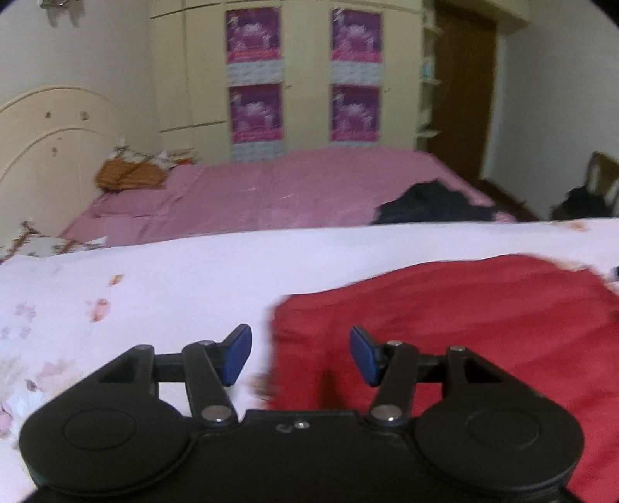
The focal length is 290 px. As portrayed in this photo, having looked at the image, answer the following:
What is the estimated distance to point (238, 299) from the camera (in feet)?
0.94

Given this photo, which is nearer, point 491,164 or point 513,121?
point 513,121

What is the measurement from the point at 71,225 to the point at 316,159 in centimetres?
137.5

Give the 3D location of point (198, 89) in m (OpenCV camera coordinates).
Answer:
(-0.819, -1.395, 1.891)

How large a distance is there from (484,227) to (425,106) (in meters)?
2.85

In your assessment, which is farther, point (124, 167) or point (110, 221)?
point (124, 167)

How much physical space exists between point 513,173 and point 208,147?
129.28 inches

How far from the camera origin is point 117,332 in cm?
24.1

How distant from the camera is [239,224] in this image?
3.405 feet

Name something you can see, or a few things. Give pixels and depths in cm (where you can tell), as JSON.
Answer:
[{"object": "black garment", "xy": [430, 204], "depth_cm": 98.7}, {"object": "red garment", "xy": [464, 321]}, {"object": "pink bed", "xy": [270, 189], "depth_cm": 134.7}, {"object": "white floral sheet", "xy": [174, 279], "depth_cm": 30.7}]

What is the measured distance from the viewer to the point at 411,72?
6.290ft

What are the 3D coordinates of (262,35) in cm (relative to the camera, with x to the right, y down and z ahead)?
(-30.1, -175.6, 168.3)

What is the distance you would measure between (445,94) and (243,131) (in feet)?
7.18

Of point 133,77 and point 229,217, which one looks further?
point 133,77

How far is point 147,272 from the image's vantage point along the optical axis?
12.33 inches

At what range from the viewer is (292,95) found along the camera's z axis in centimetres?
201.7

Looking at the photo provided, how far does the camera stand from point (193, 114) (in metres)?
2.01

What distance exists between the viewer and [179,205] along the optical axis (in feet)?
4.12
